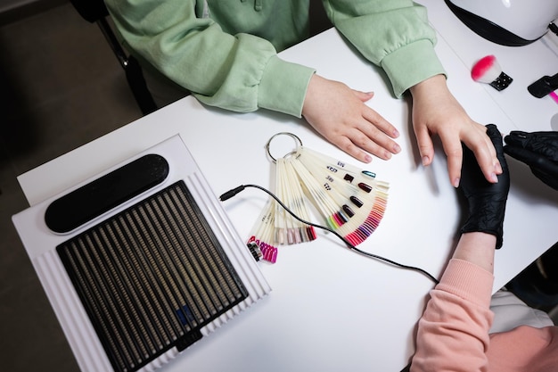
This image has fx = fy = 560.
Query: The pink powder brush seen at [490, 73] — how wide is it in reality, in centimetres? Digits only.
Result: 4.0
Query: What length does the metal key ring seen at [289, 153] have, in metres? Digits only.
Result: 0.055
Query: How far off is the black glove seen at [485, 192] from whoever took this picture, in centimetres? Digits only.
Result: 80.1
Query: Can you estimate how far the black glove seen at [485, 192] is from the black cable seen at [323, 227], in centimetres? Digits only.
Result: 24.1
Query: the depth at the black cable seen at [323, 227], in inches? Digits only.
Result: 30.7
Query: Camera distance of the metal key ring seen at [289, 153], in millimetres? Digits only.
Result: 827
